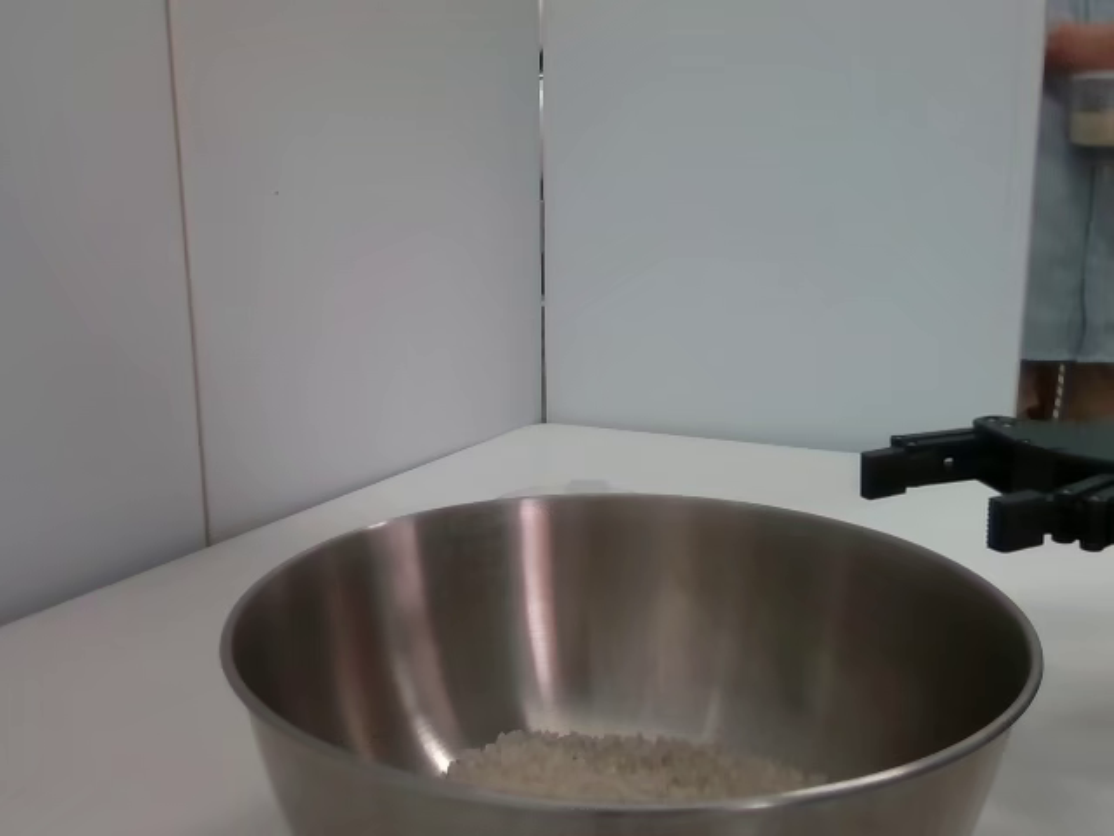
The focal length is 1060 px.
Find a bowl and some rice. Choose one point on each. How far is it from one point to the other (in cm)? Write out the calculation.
Bowl: pixel (575, 610), depth: about 41.1 cm
Rice: pixel (627, 767), depth: about 38.1 cm
Offset in the image plane: about 5.3 cm
Depth offset = 41.1 - 38.1 = 3.0 cm
Total distance = sqrt(offset in the image plane^2 + depth offset^2) = sqrt(5.3^2 + 3.0^2) = 6.1 cm
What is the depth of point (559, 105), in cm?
91.0
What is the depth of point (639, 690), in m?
0.405
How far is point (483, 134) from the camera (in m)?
0.845
